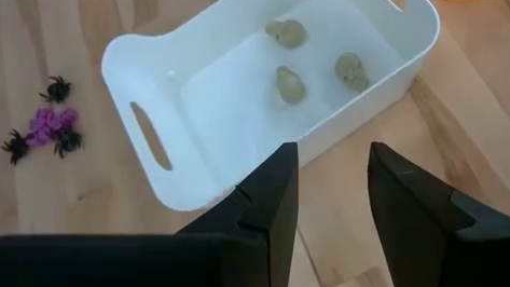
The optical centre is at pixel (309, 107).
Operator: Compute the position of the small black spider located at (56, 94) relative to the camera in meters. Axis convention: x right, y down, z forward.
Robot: (-0.239, -0.008, 0.332)
